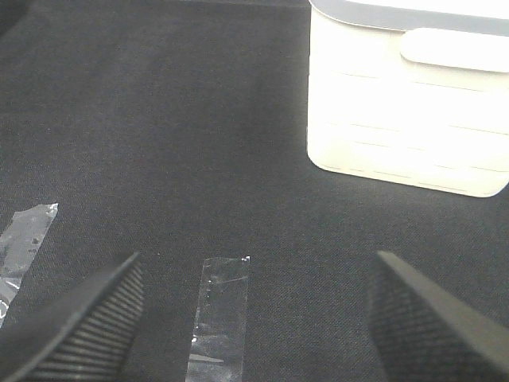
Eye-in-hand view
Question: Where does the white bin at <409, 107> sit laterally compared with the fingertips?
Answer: 5.5 in right

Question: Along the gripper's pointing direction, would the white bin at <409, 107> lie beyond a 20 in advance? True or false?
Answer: false

